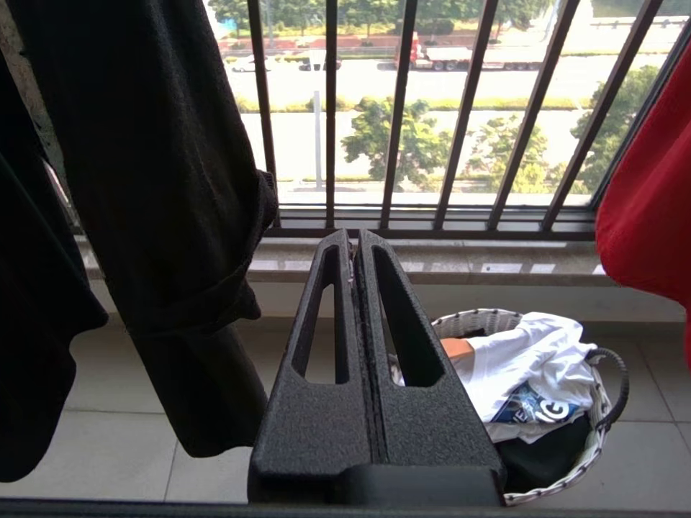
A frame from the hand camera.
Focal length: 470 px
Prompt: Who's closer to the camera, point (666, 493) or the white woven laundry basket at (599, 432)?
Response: the white woven laundry basket at (599, 432)

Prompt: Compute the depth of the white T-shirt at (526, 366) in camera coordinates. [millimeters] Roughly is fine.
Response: 887 millimetres

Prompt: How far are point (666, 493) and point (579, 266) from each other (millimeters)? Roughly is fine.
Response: 548 millimetres

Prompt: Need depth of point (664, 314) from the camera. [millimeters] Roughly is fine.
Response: 1302 millimetres

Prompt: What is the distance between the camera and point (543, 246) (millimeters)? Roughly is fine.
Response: 1221 millimetres

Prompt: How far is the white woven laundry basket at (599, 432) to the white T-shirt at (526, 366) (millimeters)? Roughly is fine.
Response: 153 millimetres

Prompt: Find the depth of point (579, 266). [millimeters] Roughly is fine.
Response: 1182 millimetres

